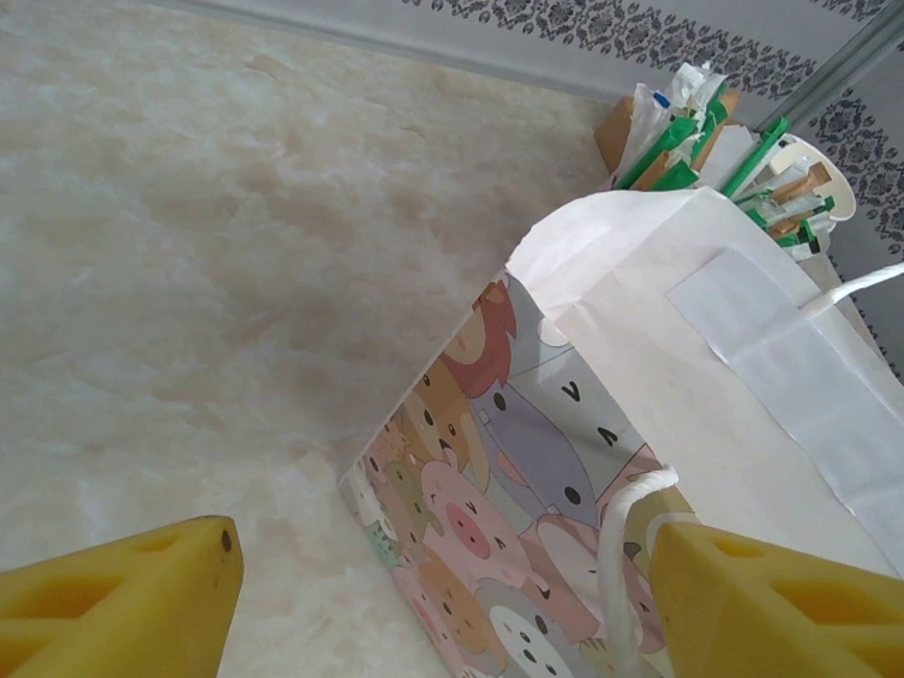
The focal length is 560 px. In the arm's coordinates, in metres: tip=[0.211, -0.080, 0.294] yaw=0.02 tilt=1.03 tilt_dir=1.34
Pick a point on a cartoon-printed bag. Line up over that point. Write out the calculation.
Cartoon-printed bag: at (482, 490)
Spot straight below the gripper: (260, 629)
Error right in the picture: about 0.056 m
Error up in the picture: about 0.041 m
Picture right, in the arm's axes = (cos(yaw), sin(yaw)) = (cos(0.02), sin(0.02)) = (1.000, 0.020)
Picture up, in the arm's axes = (-sin(yaw), cos(yaw)) = (-0.020, 1.000)
Move = error right * picture right + error up * picture up = 0.056 * (1.000, 0.020) + 0.041 * (-0.020, 1.000) = (0.055, 0.042) m
Target = tip + move = (0.211, -0.080) + (0.055, 0.042) = (0.266, -0.038) m
Distance to move = sqrt(0.055^2 + 0.042^2) = 0.069 m
Lined up before the move (within 0.02 m)? 0.069 >= 0.02, so no
